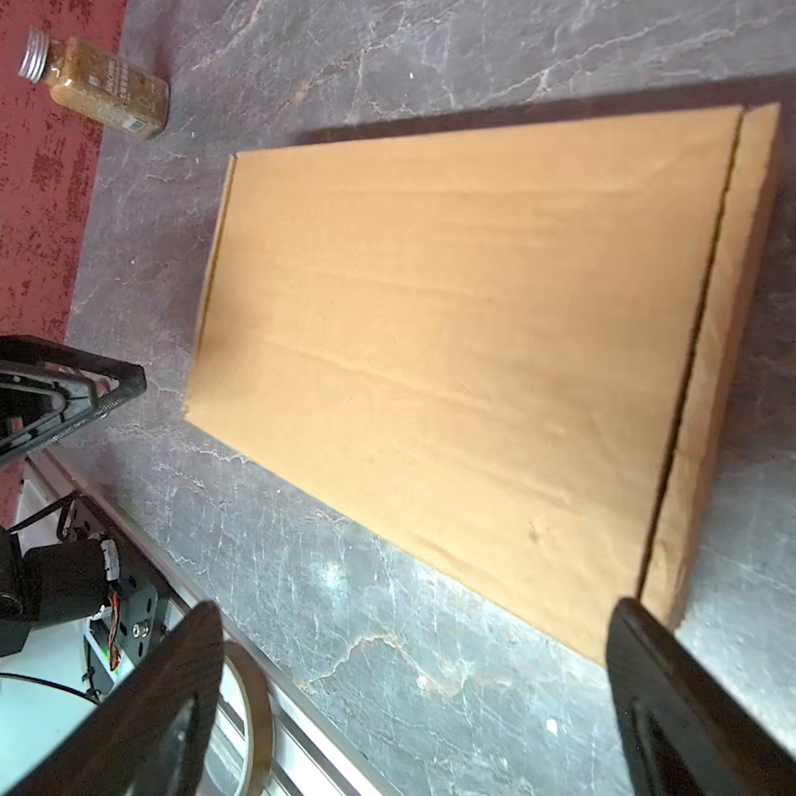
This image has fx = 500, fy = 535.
Query: I want to know how far the box at pixel (477, 301) is from the small jar at pixel (96, 84). Report lengths in millimetres.
Result: 452 millimetres
Query: 80 millimetres of clearance, enough for the small jar?
Result: Yes
Query: In this image, which is closer: the small jar or the box?
Result: The box
